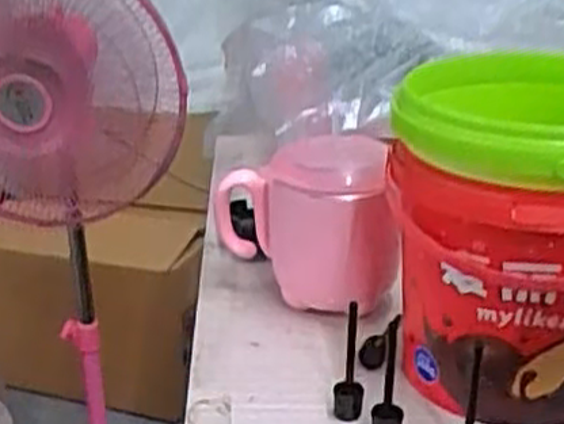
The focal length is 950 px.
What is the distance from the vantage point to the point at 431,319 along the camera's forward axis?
46.8 cm

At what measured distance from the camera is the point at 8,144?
105.0cm

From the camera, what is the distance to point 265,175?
1.814 ft

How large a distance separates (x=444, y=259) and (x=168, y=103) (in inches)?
30.68

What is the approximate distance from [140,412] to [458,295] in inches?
50.94

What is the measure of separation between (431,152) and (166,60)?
656 millimetres

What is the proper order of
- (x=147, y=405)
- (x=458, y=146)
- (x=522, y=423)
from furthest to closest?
1. (x=147, y=405)
2. (x=522, y=423)
3. (x=458, y=146)

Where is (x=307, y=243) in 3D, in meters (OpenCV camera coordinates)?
(0.015, 0.019, 0.565)

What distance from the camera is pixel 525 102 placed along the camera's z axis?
512 millimetres

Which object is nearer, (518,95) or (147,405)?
(518,95)

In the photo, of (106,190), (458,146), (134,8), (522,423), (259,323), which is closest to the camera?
(458,146)

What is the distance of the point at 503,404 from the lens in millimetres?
459

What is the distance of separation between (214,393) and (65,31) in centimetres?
68.4

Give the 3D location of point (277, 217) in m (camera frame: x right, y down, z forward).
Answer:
(-0.003, 0.003, 0.558)

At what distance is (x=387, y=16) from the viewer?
685 mm

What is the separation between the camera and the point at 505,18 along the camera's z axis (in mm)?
566

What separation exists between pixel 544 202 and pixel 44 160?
736mm

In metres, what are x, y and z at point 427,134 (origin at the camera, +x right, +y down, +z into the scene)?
(0.065, -0.034, 0.437)

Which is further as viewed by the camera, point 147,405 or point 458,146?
point 147,405

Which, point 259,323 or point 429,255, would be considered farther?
point 259,323

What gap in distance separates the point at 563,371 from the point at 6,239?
1278mm

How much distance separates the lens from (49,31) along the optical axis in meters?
1.075

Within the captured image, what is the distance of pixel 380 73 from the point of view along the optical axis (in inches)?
24.66
